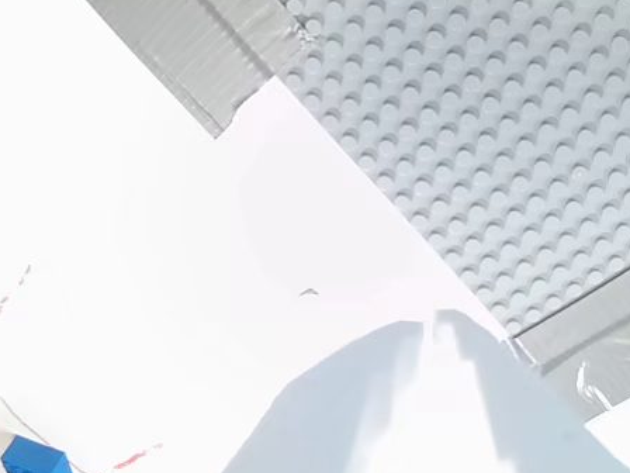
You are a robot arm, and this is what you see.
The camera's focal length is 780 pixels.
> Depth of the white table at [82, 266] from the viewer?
approx. 28.3 centimeters
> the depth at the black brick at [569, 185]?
black brick not found
